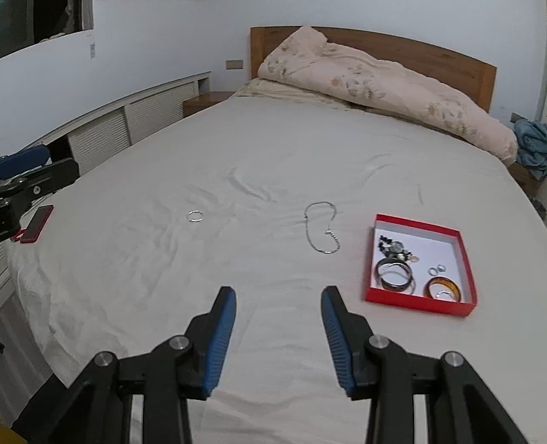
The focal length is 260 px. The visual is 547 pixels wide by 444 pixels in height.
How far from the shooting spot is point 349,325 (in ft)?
0.289

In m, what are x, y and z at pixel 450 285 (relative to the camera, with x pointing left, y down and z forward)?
(-0.330, 0.119, 0.394)

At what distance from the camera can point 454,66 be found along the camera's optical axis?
1205 millimetres

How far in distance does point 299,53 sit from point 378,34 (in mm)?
579

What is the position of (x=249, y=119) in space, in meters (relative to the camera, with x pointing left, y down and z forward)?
(0.118, -0.485, 1.173)

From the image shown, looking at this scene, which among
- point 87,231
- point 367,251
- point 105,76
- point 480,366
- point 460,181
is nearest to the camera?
point 480,366

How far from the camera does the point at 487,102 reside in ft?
3.970

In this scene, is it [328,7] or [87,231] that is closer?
[87,231]

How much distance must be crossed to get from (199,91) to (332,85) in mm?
1334

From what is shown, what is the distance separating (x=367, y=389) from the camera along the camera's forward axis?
0.064m

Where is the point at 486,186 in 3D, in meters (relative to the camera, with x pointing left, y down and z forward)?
(-0.795, -0.134, 0.727)

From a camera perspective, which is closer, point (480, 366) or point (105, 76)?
point (480, 366)

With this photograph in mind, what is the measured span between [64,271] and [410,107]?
1579 mm

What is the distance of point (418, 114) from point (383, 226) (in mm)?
1021

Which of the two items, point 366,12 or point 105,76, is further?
point 366,12

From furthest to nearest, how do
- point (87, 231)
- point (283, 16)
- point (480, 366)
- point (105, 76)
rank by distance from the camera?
point (283, 16) → point (105, 76) → point (87, 231) → point (480, 366)

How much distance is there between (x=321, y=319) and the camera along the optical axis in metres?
0.374

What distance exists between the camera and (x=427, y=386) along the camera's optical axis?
0.061 meters

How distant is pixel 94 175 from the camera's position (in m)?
0.783

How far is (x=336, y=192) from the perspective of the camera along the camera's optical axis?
0.657 metres

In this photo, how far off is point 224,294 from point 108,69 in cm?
172.6

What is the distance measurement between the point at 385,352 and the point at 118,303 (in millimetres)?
451

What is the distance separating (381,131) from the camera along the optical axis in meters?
1.092
